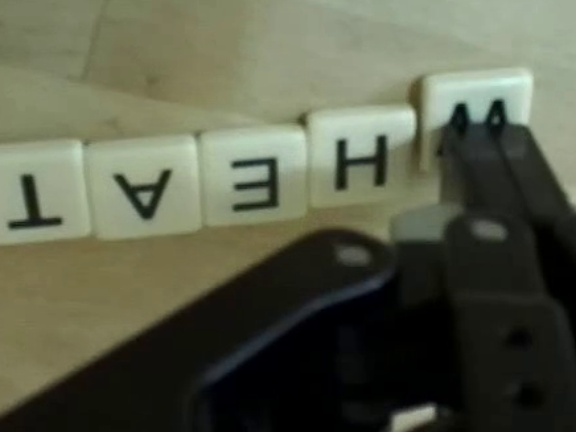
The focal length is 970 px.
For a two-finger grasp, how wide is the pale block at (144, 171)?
I'd put it at 18 mm.
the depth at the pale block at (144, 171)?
Estimated at 163 mm.
